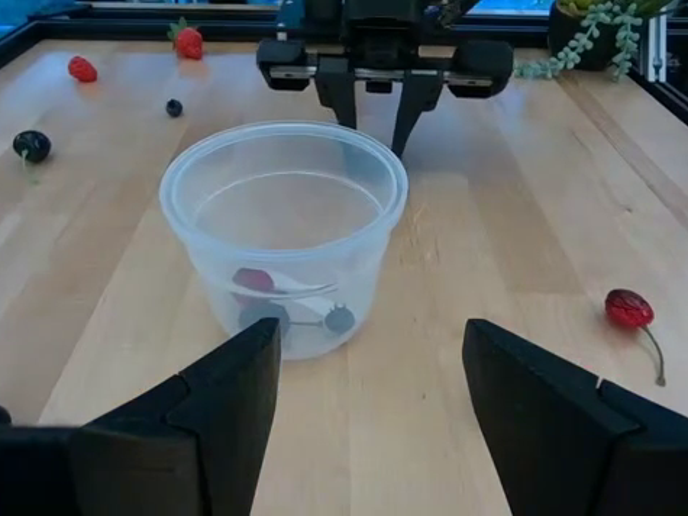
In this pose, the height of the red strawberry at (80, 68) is 1.6cm.
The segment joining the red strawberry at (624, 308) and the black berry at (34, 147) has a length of 42.0cm.
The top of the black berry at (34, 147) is 1.7cm above the table.
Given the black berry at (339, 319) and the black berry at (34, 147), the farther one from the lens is the black berry at (34, 147).
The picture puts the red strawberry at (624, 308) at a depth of 24.9cm.
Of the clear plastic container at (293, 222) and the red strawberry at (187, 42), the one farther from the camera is the red strawberry.
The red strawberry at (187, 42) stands 2.5cm high.
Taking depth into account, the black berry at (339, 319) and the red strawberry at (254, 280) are 5.5cm apart.
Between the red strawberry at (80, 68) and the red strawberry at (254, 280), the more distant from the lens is the red strawberry at (80, 68).
